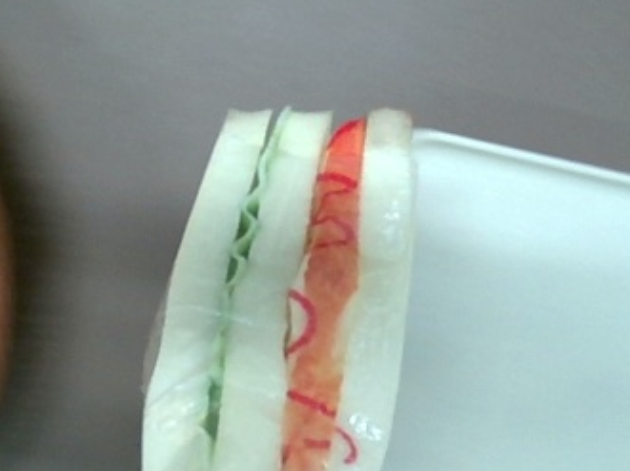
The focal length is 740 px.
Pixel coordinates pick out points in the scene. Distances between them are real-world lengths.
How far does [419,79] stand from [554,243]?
0.089 m

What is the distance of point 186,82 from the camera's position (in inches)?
12.02

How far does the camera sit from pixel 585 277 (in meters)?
0.320

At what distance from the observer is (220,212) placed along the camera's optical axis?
15.3 cm

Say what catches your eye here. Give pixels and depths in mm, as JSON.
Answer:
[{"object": "sandwich", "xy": [277, 382], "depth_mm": 131}]

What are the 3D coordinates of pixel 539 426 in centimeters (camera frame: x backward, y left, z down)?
(-33.1, -10.3, 8.7)

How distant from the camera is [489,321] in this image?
1.058ft

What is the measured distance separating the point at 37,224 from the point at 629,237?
0.250 meters

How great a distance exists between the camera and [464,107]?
309 millimetres

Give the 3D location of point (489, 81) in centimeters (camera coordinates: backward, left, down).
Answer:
(-30.8, -7.0, -6.1)

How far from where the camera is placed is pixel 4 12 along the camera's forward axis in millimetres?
299

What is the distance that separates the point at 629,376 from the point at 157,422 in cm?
26.3

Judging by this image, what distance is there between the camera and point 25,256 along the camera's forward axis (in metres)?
0.314

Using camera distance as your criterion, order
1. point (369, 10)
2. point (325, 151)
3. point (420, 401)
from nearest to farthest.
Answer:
point (325, 151)
point (369, 10)
point (420, 401)

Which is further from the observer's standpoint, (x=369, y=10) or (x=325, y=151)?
(x=369, y=10)

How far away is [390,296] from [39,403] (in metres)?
0.239

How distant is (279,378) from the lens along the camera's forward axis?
13.1 cm
